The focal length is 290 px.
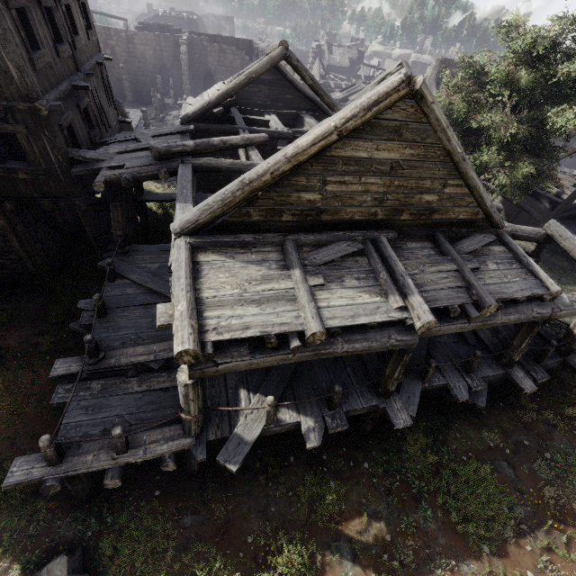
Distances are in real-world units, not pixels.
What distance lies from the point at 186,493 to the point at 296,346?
192 inches

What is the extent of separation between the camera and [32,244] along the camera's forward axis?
10.4m

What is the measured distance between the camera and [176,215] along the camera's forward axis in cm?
658

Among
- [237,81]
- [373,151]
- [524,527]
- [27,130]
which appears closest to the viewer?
[373,151]

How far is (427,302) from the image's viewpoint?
6113 millimetres

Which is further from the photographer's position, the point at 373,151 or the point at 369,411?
the point at 369,411

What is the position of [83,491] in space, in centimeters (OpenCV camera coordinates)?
(-435, 433, 612)

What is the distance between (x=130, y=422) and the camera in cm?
611

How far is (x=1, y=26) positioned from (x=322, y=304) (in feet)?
33.0

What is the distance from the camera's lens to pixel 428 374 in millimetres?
7418

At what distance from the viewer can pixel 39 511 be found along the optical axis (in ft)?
19.9

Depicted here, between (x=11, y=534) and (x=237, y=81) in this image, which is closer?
(x=11, y=534)

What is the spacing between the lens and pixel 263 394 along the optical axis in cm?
679

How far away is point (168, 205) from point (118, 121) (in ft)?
15.9

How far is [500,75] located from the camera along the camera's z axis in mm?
14734

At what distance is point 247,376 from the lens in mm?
7176

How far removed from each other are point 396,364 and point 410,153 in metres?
4.52

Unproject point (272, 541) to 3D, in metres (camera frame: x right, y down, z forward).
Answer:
(-0.33, 5.34, 6.07)

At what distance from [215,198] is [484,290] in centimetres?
612

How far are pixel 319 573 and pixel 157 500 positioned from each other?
12.5 ft

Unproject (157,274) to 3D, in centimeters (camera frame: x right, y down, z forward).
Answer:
(-435, -43, 957)

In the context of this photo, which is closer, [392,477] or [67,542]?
[67,542]

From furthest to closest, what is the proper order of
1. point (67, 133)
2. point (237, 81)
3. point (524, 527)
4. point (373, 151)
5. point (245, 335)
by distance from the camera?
point (237, 81) → point (67, 133) → point (524, 527) → point (373, 151) → point (245, 335)
